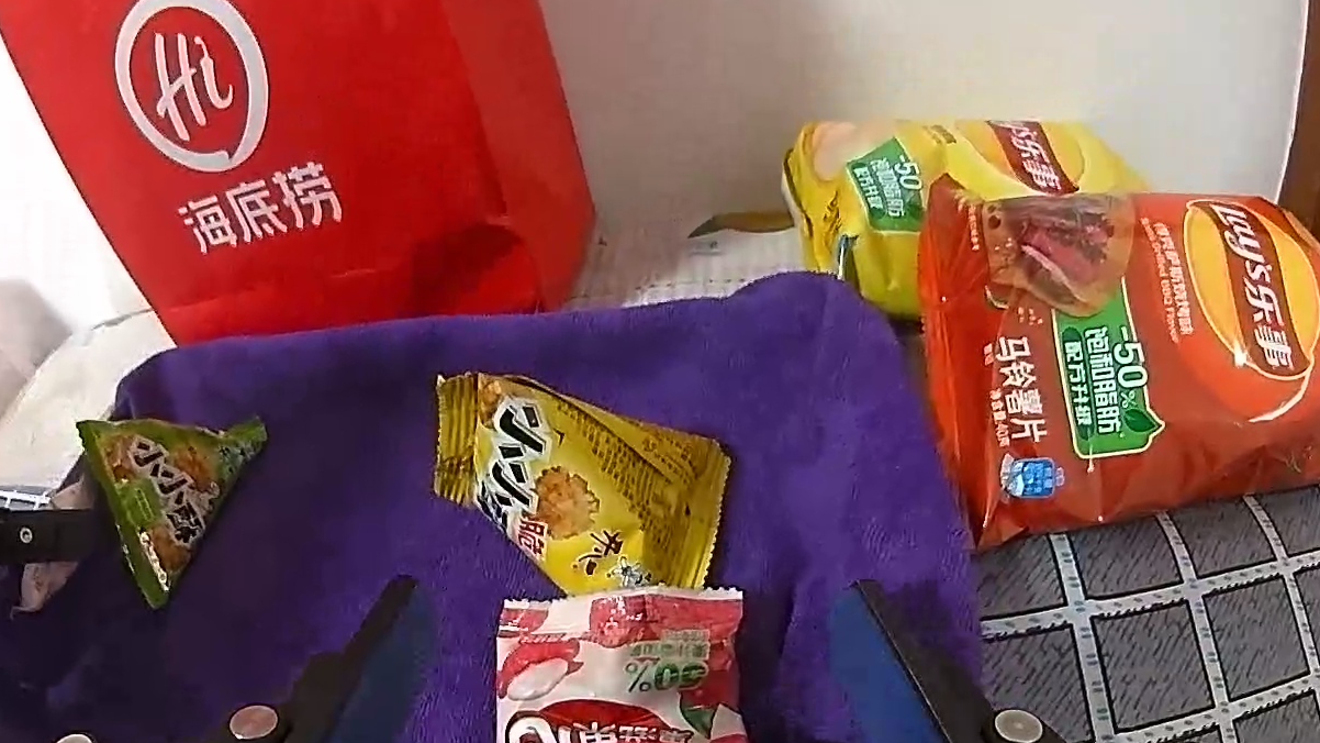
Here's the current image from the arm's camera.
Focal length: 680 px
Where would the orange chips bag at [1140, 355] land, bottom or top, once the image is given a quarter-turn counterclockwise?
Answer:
top
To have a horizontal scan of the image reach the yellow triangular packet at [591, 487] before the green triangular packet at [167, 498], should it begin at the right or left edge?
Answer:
right
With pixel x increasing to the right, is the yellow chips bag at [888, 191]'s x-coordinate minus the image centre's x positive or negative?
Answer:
positive
